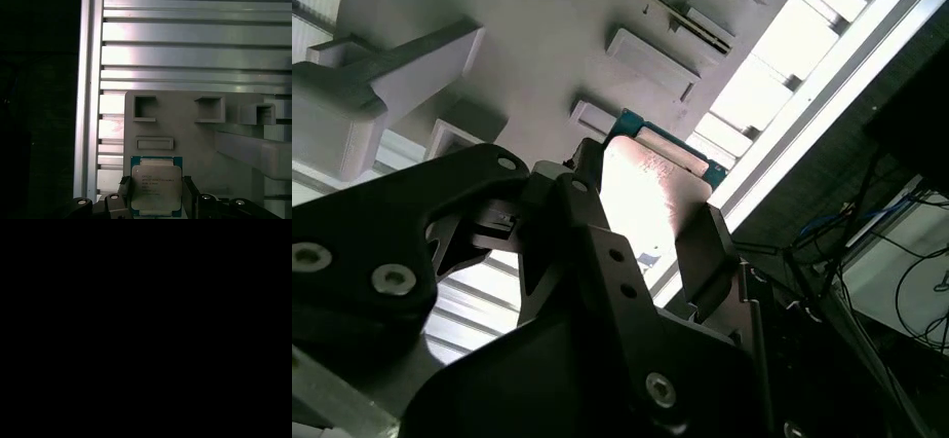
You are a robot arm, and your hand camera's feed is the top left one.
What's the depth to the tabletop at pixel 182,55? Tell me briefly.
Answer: Somewhere near 290 mm.
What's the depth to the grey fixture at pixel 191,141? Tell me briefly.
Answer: Somewhere near 279 mm.
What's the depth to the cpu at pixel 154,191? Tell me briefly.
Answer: Somewhere near 152 mm.
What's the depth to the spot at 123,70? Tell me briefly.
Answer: Somewhere near 293 mm.
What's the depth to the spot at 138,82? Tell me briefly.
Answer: Somewhere near 291 mm.
